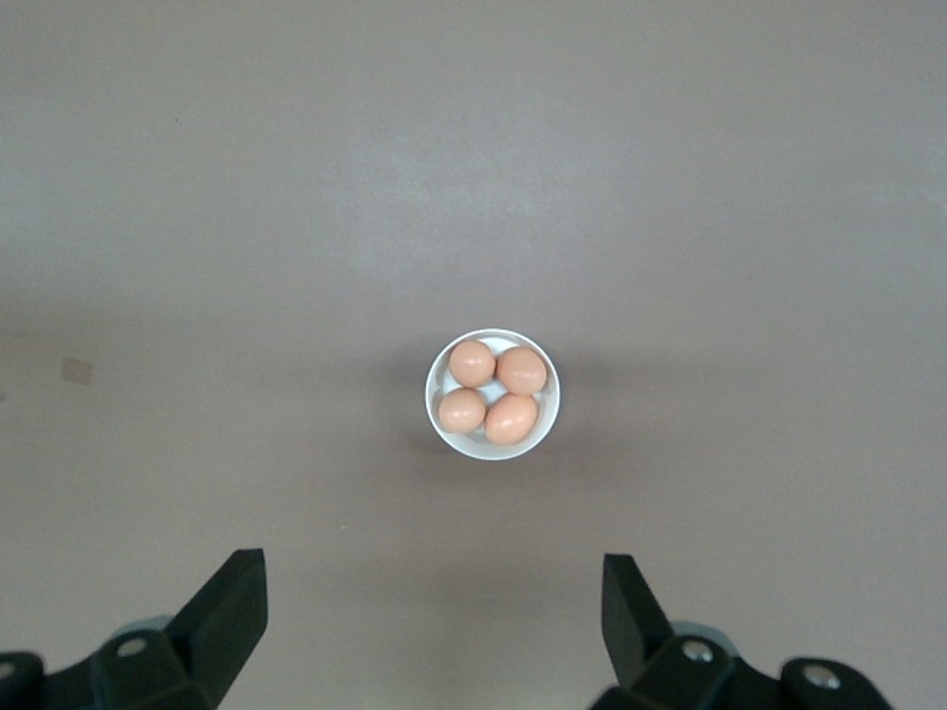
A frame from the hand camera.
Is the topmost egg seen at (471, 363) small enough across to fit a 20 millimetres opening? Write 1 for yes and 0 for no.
0
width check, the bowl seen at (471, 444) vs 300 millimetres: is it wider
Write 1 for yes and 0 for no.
0
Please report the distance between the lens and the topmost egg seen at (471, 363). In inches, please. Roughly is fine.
~20 inches
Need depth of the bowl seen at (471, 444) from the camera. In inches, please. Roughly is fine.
~21 inches
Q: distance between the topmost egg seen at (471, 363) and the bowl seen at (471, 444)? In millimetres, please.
~80 millimetres
